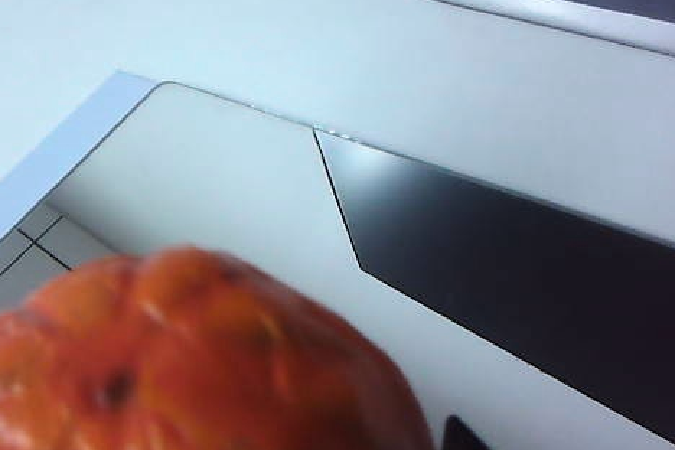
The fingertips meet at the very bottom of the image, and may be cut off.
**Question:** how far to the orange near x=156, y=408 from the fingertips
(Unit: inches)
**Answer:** 1.3in

